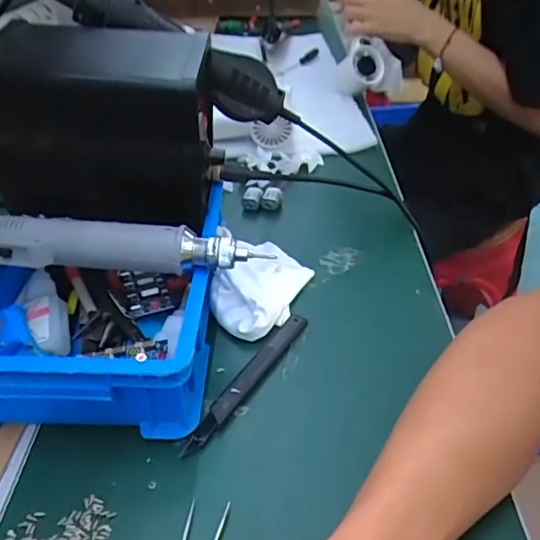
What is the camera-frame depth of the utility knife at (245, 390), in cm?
37.4
